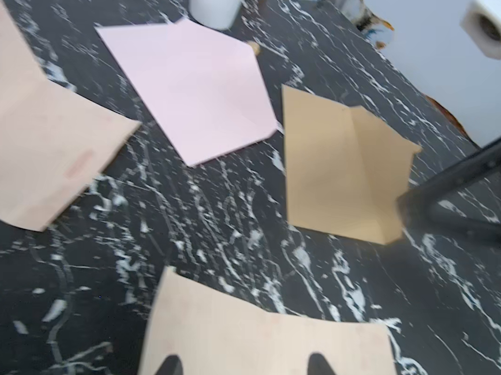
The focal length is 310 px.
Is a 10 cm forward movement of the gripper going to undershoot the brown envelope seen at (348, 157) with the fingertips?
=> Yes.
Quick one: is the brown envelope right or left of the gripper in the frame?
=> Right.
